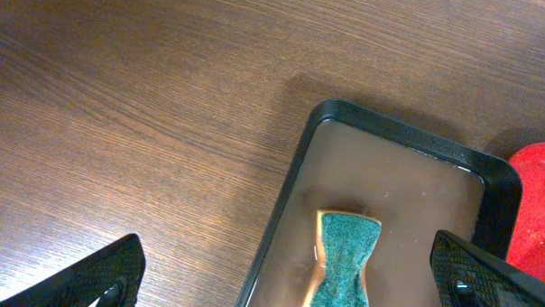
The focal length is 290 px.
1. How much more must the gripper move forward for its fingers to be level with the black tray seen at (x=336, y=109)?
about 18.8 centimeters
2. From the fingertips, how far forward (along the gripper axis) is the sponge seen at (x=347, y=230)?
about 11.8 centimeters
3. Relative to my gripper, is the sponge seen at (x=347, y=230) on the left or the right?
right
4. what's the side-to-side gap from the fingers to the black tray seen at (x=336, y=109)
right: 4.4 centimeters
